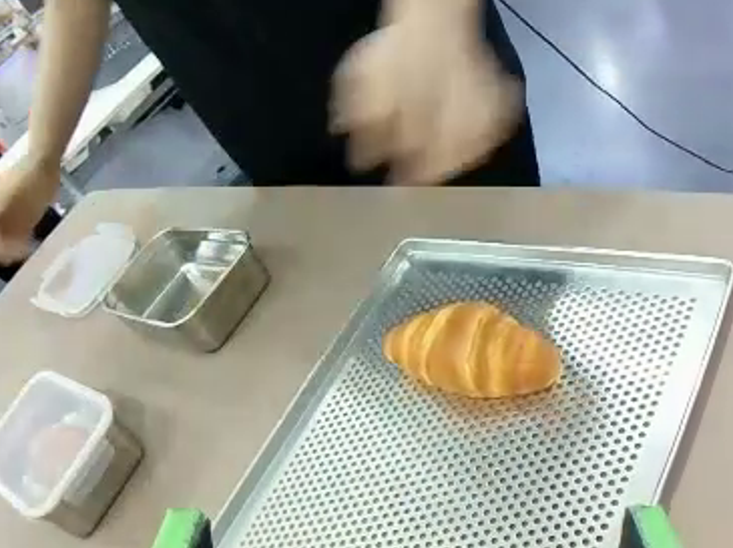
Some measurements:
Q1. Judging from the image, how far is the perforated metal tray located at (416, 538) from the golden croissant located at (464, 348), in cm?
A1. 13.1 centimetres

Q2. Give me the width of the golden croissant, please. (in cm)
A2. 6.6 centimetres

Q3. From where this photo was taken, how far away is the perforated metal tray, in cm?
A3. 45.7 centimetres

